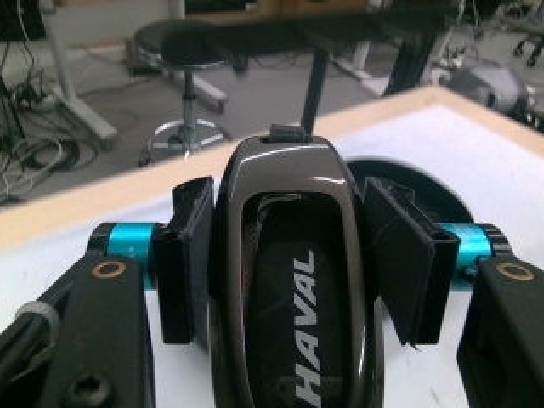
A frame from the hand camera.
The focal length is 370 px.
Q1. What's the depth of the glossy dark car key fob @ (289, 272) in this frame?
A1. 0.089 m

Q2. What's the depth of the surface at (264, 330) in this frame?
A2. 0.084 m

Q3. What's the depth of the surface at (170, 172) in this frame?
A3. 0.427 m

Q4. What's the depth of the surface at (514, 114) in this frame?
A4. 1.786 m

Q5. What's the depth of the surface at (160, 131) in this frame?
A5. 1.386 m

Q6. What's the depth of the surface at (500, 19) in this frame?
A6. 3.570 m

